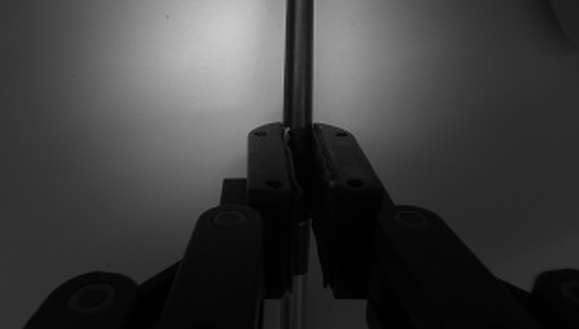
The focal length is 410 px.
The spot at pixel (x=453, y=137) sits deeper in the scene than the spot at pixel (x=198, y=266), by 6.3 cm.
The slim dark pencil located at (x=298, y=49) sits 9.5 cm from the camera.
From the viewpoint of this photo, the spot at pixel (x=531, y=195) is 12.9 cm away.
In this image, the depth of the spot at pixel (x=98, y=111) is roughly 11.4 cm.
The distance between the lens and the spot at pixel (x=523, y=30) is 11.8 cm.
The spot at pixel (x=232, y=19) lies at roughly 11.2 cm from the camera.
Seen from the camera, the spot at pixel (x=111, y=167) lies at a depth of 11.8 cm.
